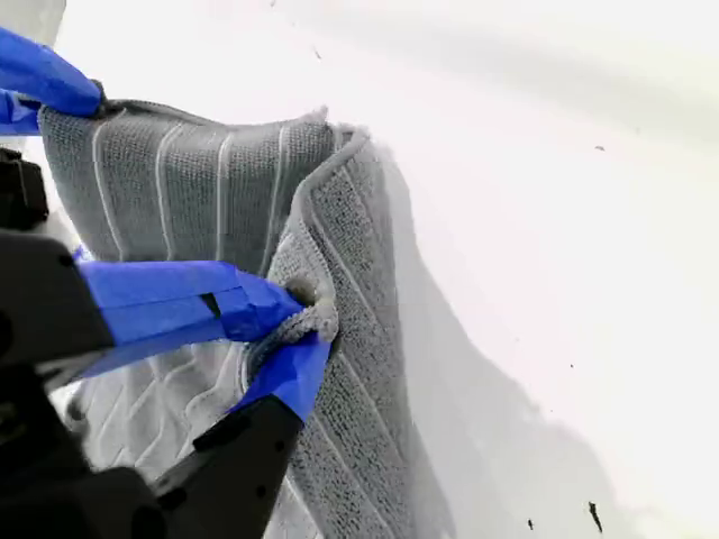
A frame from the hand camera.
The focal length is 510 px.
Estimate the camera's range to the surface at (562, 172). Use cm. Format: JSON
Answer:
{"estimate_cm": 19.3}
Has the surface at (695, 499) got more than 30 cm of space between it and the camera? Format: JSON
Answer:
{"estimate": false}
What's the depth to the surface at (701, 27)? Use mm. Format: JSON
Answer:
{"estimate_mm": 167}
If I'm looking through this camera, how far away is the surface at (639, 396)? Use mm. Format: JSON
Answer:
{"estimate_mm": 171}
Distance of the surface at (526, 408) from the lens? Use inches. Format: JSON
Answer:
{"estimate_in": 7.6}
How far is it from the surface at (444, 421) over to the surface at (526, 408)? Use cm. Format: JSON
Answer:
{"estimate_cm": 3.7}
